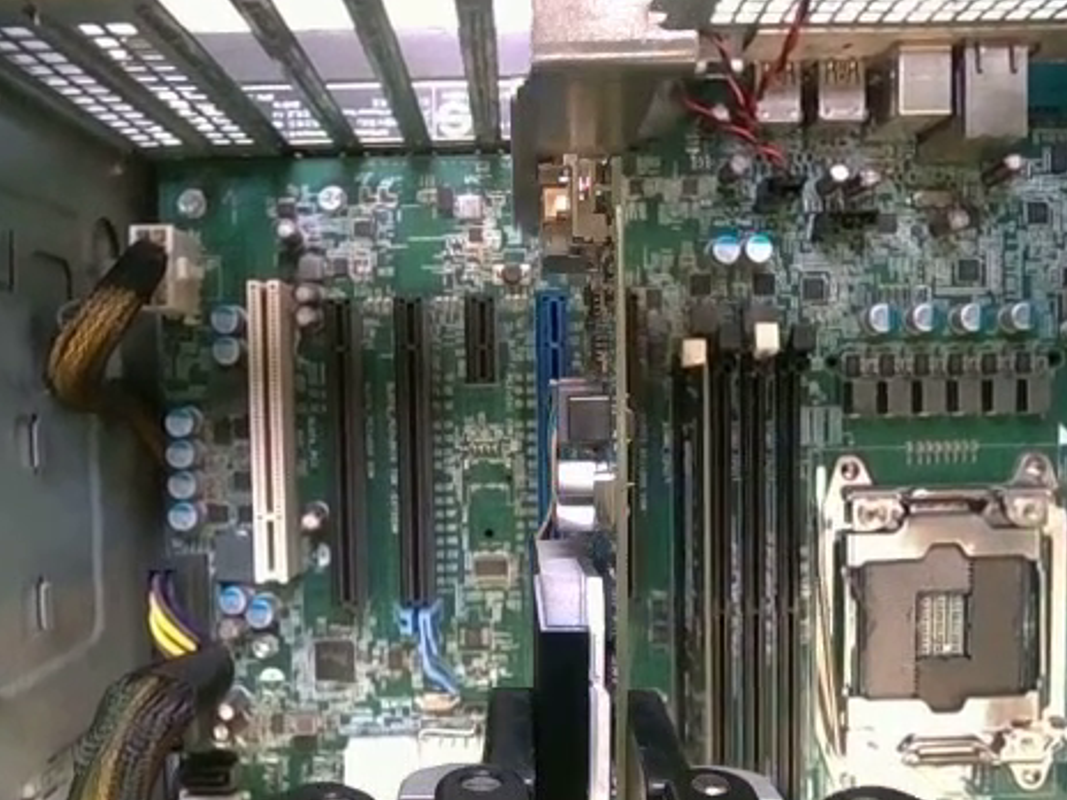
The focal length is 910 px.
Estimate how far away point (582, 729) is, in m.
0.145
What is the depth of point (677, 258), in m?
0.264
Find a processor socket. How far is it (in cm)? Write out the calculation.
Position in the image: (937, 624)
Endpoints: (816, 633), (1065, 630)
Apparent size = √((1065 − 816)² + (633 − 630)²) = 249 px
Real size ≈ 7.5 cm
Distance = focal length × real size ÷ apparent size = 910 × 7.5 ÷ 249 = 27.4 cm
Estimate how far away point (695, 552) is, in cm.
26.7
